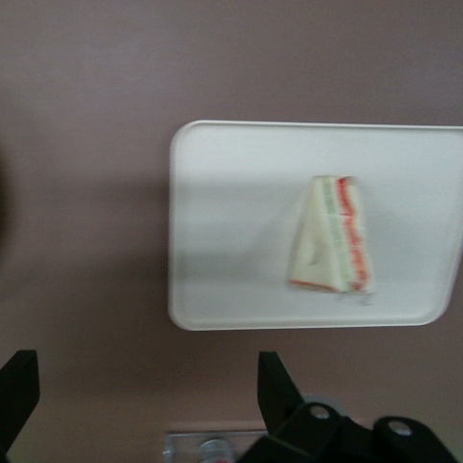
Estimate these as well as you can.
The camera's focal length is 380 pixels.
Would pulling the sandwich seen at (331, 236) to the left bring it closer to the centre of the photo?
yes

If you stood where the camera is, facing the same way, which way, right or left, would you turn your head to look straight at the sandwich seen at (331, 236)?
right

